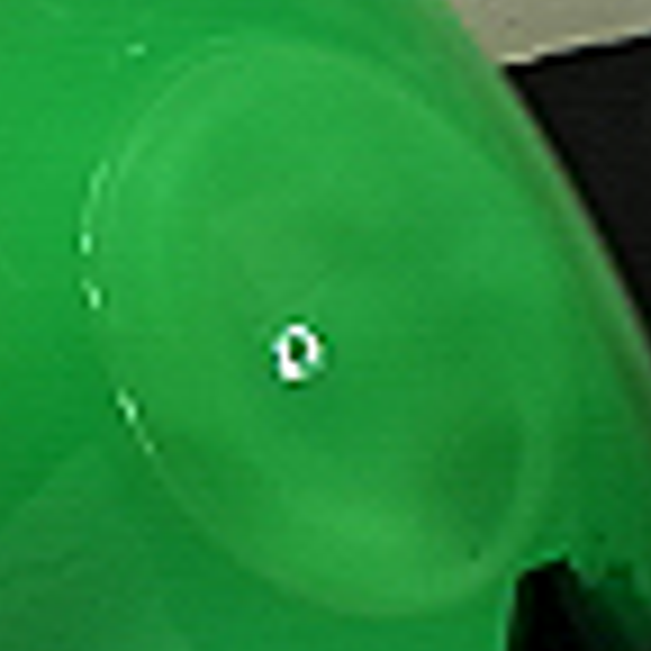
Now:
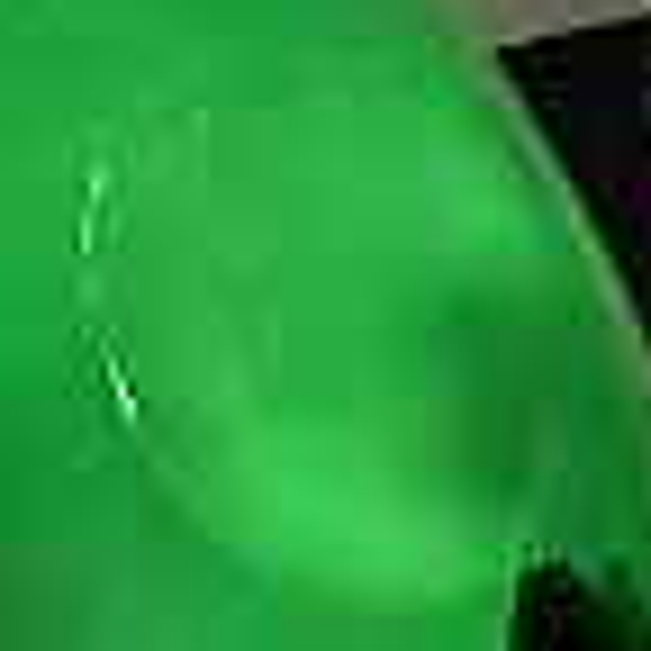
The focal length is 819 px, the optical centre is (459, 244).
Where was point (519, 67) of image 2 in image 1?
[529, 84]
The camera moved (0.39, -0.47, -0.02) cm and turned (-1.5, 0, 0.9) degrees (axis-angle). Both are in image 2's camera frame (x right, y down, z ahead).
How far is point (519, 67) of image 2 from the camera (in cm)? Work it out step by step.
In image 1: (529, 84)
Lens distortion: small
Without the rotation = (529, 84) rotated by (1.5, 0, -0.9) degrees = (527, 61)
Parallax in x = 527 − 519 = 8 px, too small to triangulate
Estimated depth ≈ 47.9 cm
